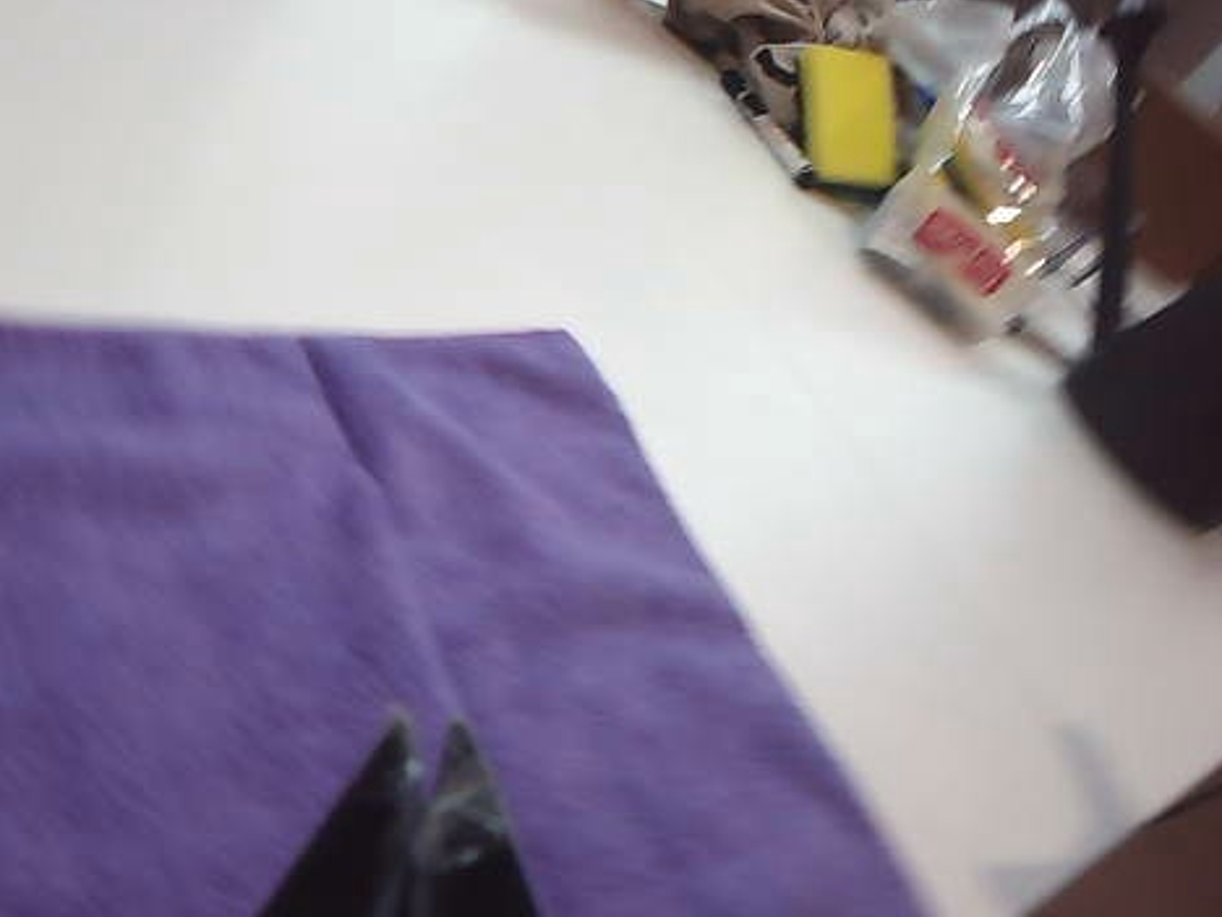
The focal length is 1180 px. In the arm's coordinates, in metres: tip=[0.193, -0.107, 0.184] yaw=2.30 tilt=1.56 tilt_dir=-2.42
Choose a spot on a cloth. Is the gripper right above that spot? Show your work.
Cloth: at (144, 576)
Spot straight below the gripper: below the picture
Error right in the picture ≈ -0.018 m
Error up in the picture ≈ 0.161 m
Picture right, in the arm's axes = (cos(yaw), sin(yaw)) = (cos(2.30), sin(2.30)) = (-0.666, 0.746)
Picture up, in the arm's axes = (-sin(yaw), cos(yaw)) = (-0.746, -0.666)
Move = error right × picture right + error up × picture up = -0.018 × (-0.666, 0.746) + 0.161 × (-0.746, -0.666) = (-0.108, -0.121) m
New position = tip + move = (0.193, -0.107) + (-0.108, -0.121) = (0.085, -0.228) m
Length of the move = √((-0.108)² + (-0.121)²) = 0.162 m
Lined up (within 0.02 m)? 0.162 ≥ 0.02, so no
